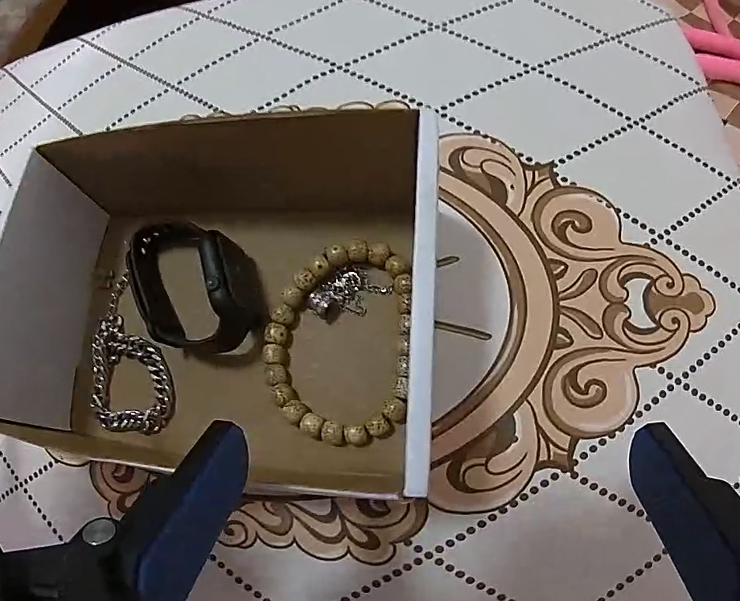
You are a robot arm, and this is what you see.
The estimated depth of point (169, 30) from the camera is 29.4 cm.
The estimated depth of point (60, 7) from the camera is 55.1 cm.
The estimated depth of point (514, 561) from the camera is 17.0 cm.
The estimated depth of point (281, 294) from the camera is 21.6 cm.
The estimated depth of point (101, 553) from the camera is 6.7 cm.
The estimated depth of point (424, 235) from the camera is 13.9 cm.
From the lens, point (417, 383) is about 12.7 cm away.
